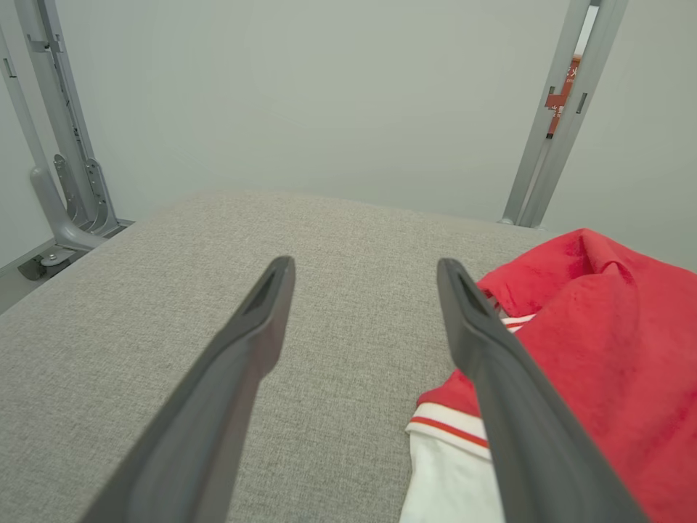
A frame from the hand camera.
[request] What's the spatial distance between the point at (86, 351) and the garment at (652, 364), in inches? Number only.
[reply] 13.9
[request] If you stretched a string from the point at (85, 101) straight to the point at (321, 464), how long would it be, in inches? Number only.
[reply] 36.9
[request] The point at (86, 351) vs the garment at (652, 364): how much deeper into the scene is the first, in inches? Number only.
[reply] 1.6
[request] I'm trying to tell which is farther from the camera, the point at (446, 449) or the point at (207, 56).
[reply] point at (207, 56)
